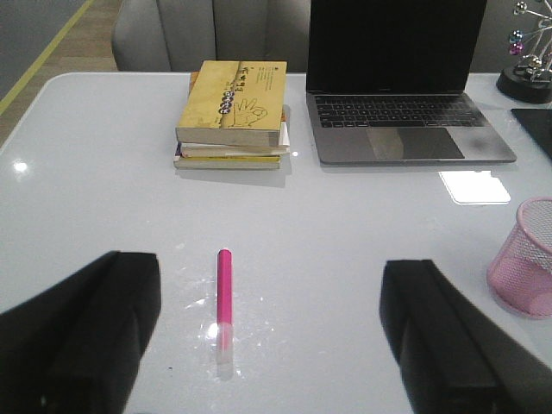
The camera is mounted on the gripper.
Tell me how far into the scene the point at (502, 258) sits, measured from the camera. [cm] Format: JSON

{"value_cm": 46.2}

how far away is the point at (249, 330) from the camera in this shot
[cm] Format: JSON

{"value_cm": 43.1}

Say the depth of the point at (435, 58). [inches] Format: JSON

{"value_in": 30.1}

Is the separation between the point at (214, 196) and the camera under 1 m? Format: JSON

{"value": true}

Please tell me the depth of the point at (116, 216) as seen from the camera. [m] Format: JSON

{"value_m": 0.542}

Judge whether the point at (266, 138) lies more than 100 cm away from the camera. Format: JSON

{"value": false}

